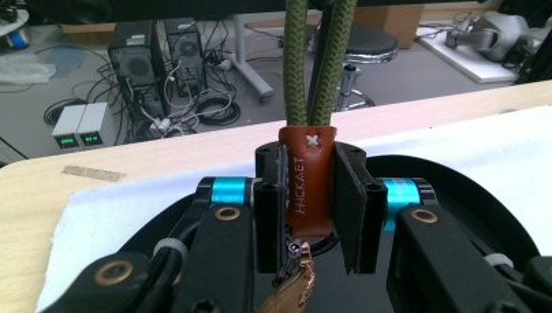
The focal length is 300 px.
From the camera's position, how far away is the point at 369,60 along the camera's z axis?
3.433ft

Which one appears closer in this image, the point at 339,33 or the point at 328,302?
the point at 339,33

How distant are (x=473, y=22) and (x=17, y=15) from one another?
10.570ft

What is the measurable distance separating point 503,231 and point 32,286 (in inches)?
14.37

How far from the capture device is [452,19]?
8.699 ft

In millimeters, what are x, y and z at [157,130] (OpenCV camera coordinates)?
(-580, -127, 1457)

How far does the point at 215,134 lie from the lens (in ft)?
1.20

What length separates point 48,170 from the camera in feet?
1.03

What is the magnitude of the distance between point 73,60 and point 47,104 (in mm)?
531

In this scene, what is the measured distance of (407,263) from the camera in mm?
64

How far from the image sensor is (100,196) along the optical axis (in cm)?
26.7

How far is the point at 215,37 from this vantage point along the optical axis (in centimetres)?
216.3

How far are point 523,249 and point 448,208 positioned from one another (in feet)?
0.20

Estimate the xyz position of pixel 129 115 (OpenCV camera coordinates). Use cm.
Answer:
(-72.0, -20.1, 145.2)

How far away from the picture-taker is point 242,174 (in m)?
0.31

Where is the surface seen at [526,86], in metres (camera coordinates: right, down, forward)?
(0.422, -0.117, 0.490)

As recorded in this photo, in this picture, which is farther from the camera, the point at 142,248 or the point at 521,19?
the point at 521,19

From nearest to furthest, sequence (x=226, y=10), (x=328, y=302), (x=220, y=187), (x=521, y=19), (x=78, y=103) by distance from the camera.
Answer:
1. (x=220, y=187)
2. (x=226, y=10)
3. (x=328, y=302)
4. (x=78, y=103)
5. (x=521, y=19)

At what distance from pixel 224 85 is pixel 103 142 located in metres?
0.76

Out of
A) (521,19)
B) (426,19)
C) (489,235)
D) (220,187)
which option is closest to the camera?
(220,187)

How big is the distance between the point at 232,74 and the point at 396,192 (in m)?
1.94

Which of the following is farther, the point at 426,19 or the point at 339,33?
the point at 426,19

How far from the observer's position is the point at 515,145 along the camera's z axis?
33.8 cm
